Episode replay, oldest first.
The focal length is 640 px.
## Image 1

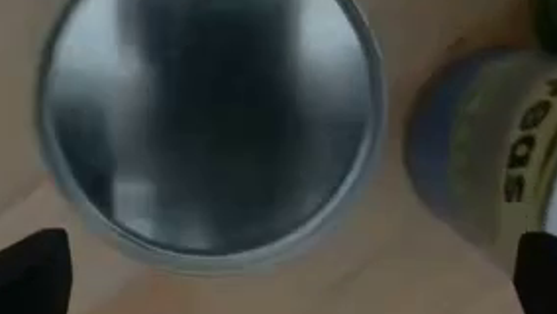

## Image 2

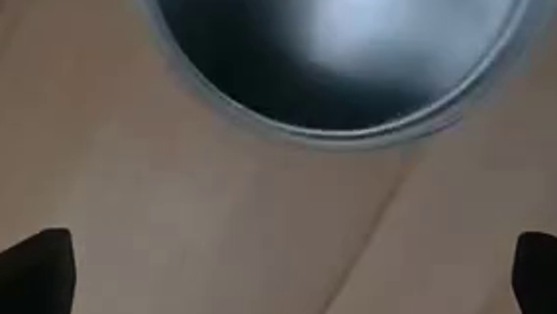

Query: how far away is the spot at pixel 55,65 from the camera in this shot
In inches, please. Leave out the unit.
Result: 7.2
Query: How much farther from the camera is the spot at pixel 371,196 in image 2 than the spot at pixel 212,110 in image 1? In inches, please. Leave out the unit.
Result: 3.3
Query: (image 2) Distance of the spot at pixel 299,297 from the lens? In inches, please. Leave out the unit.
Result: 8.1
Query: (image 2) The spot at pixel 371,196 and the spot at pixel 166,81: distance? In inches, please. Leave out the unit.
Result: 2.9
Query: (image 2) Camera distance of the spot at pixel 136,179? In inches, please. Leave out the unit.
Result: 7.6
